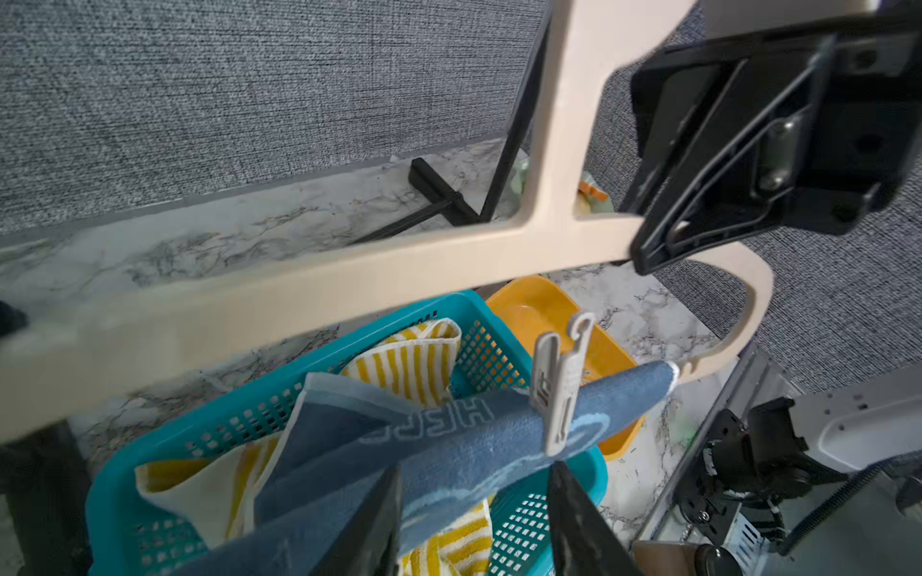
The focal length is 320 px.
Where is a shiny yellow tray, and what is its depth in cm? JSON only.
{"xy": [529, 310], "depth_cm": 52.6}
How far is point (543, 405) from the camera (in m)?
0.146
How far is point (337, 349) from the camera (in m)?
0.305
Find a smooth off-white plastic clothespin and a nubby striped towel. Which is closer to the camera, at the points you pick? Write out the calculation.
Smooth off-white plastic clothespin: at (557, 394), depth ~ 13.5 cm
Nubby striped towel: at (399, 359), depth ~ 33.5 cm
Compare the depths: 13.5 < 33.5
Closer to the camera: smooth off-white plastic clothespin
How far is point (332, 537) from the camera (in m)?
0.103
